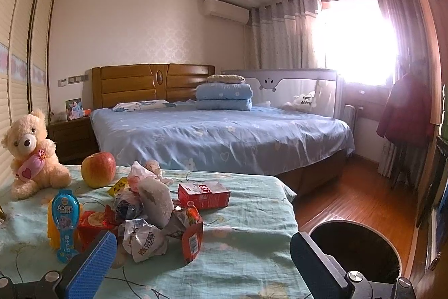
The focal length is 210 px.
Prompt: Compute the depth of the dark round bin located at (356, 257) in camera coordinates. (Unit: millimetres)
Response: Somewhere near 302 mm.

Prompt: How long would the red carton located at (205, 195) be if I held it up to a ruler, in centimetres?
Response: Roughly 8.8 cm.

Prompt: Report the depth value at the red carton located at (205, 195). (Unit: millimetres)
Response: I'd estimate 334 mm.

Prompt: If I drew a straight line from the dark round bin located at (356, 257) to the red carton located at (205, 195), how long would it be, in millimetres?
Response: ~329 mm

